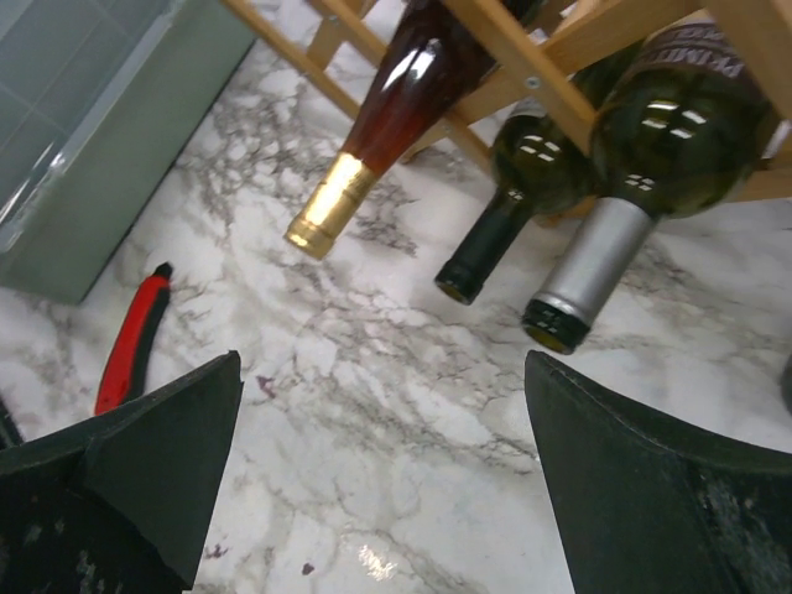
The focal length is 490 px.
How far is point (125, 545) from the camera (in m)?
0.087
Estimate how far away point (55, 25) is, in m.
0.408
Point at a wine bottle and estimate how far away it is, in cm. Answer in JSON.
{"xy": [542, 176], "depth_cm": 30.3}
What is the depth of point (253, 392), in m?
0.419
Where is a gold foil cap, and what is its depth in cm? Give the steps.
Pixel: (331, 207)
Opposite edges: (301, 249), (361, 161)
Span in pixels = √((361 - 301)² + (249 - 161)²) = 107 px
True span ≈ 6.3 cm
Distance from the camera = focal length · true span / span in pixels = 490 · 6.3 / 107 = 28.9 cm
